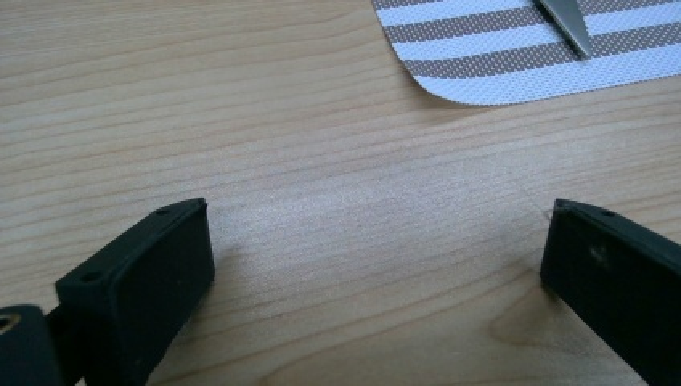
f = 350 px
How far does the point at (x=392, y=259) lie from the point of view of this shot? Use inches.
4.0 inches

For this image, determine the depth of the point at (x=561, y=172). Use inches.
4.5 inches

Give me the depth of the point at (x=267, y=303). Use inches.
3.8 inches

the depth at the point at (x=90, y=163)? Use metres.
0.115 metres

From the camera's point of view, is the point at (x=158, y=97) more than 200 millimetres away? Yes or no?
no

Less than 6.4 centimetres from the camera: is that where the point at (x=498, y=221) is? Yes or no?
no

